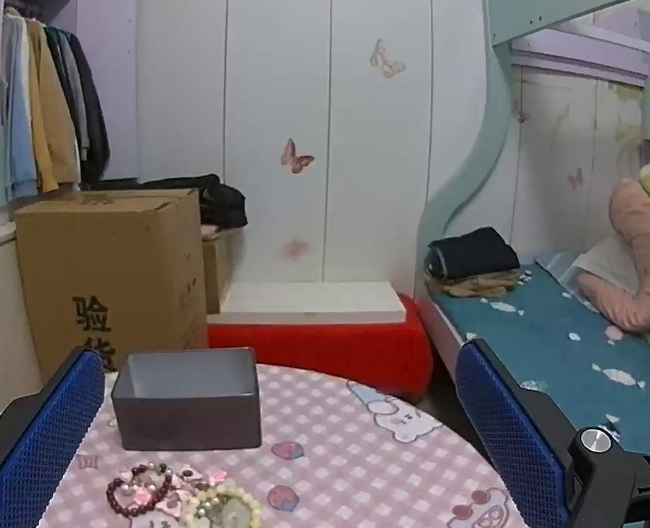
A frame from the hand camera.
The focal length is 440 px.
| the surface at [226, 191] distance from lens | 1.5 meters |
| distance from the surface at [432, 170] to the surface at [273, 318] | 0.8 meters |
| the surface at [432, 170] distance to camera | 1.7 meters |
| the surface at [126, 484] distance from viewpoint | 0.3 meters |
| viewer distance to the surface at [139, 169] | 1.6 meters |
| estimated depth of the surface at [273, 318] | 1.5 meters |
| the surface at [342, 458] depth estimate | 0.4 meters |
